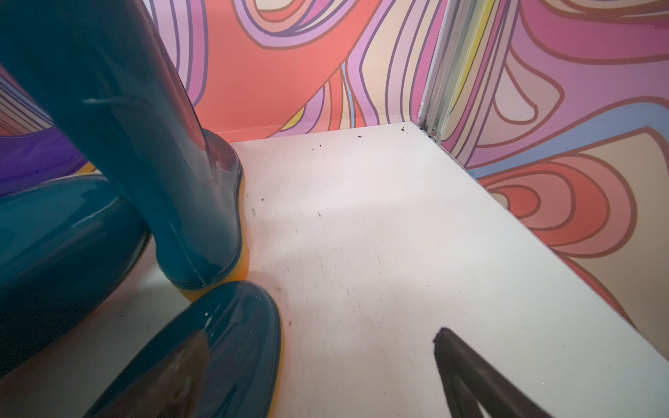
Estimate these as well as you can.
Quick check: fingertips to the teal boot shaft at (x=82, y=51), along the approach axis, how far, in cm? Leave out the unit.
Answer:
3.2
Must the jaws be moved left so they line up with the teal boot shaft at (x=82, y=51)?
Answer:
Yes
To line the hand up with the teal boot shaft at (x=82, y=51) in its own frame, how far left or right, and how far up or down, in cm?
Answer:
left: 8.5, then up: 9.7
